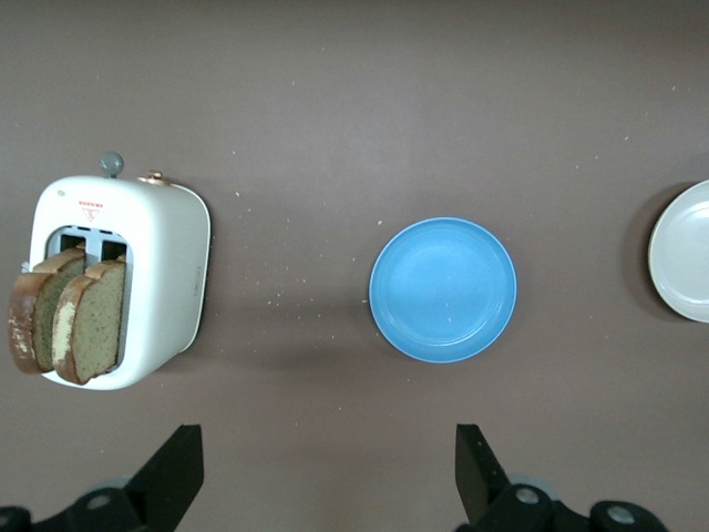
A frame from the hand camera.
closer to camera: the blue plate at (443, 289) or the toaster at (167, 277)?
The toaster.
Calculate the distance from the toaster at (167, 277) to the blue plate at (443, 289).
13.8 in.
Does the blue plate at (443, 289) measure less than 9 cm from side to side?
Nope.
